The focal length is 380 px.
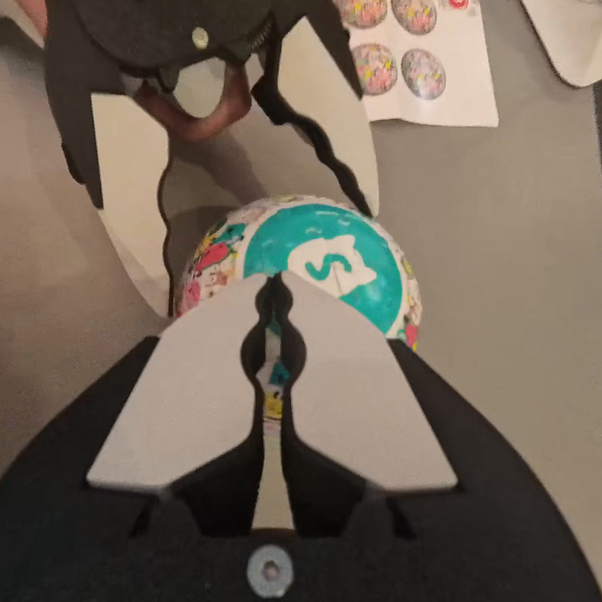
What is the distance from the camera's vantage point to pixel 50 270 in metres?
0.237

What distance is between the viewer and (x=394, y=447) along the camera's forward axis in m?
0.070

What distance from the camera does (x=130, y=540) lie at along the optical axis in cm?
5.2

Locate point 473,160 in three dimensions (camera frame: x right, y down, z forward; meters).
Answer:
(0.149, -0.123, 0.348)

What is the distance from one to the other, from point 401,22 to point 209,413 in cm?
38.6

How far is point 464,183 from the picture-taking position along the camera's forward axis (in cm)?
34.2

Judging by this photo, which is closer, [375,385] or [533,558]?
[533,558]

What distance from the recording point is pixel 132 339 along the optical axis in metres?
0.248

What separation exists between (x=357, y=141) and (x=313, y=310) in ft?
0.353

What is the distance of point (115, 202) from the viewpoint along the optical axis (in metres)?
0.147

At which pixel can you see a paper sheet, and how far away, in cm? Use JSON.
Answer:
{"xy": [426, 46], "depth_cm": 34.4}

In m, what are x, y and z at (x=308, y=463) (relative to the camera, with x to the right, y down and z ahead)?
(0.001, 0.029, 0.068)

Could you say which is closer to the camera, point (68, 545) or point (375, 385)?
point (68, 545)

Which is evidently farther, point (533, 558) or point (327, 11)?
point (327, 11)

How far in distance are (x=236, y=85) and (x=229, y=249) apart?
88mm

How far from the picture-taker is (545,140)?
0.373 metres

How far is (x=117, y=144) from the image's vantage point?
0.465ft

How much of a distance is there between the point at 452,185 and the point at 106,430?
338mm
